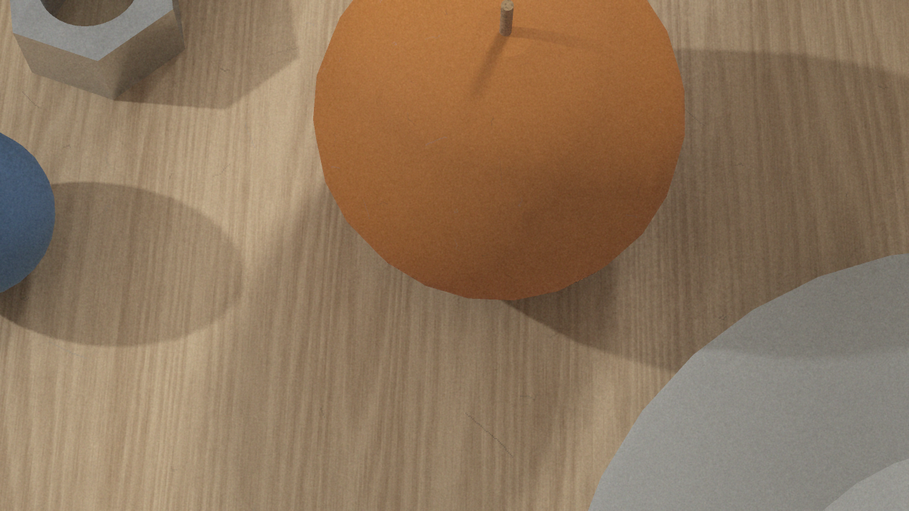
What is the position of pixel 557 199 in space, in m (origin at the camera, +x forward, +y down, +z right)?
(0.334, -0.011, 0.021)

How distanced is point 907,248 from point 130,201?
7.41 inches

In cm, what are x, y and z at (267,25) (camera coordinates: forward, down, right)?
(41.9, -5.9, -4.8)

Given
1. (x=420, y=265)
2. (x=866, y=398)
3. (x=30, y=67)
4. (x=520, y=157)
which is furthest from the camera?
(x=30, y=67)

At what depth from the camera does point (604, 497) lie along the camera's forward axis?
1.172ft

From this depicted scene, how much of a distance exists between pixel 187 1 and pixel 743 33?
0.466 feet

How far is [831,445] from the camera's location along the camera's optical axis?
37.2cm

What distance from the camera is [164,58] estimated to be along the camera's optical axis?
41.2 cm

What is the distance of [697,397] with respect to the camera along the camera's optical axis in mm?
367

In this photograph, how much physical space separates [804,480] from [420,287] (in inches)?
3.92

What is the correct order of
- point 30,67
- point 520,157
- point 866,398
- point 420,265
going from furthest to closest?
point 30,67 > point 866,398 > point 420,265 > point 520,157

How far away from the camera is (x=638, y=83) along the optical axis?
33.9cm

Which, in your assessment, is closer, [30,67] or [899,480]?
[899,480]

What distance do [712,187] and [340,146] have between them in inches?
4.10

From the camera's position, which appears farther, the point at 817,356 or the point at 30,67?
the point at 30,67

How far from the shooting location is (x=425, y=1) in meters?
0.339

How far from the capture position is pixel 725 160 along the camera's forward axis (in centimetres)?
40.6

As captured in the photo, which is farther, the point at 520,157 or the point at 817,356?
the point at 817,356

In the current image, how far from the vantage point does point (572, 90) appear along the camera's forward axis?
0.331 metres

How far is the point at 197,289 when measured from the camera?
39.3 centimetres

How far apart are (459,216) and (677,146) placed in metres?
0.054

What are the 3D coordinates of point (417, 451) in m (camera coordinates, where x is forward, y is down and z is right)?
(0.378, 0.045, -0.008)

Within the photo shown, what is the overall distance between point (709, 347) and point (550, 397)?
3.9 centimetres
